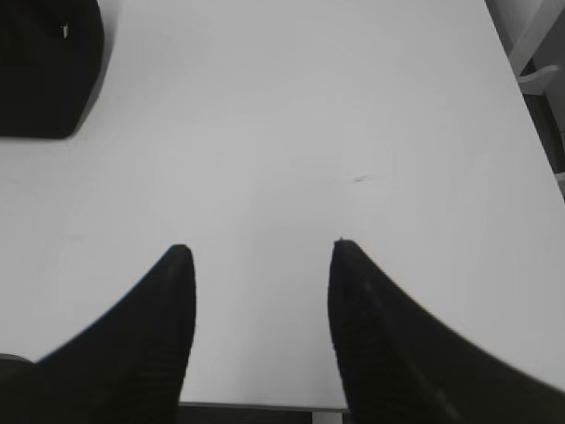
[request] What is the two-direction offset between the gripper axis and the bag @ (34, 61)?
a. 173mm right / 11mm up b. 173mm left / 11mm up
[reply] b.
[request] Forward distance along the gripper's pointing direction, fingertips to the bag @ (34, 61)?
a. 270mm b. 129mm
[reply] a.
